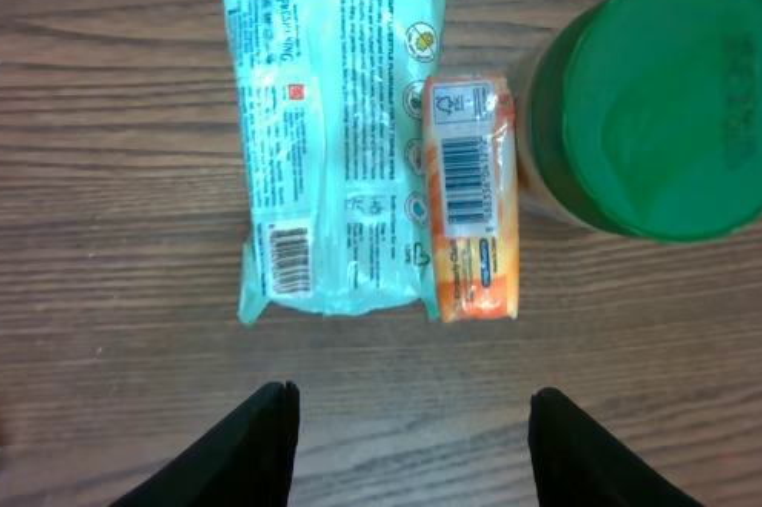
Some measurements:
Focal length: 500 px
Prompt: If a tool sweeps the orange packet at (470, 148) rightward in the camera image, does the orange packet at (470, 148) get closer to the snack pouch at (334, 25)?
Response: no

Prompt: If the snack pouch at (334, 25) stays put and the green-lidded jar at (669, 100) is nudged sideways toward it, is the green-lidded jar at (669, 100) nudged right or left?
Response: left

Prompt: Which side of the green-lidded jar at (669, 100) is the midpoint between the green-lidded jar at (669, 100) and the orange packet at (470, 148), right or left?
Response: left

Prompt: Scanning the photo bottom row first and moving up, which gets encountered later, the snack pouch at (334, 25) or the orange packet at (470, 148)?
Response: the snack pouch

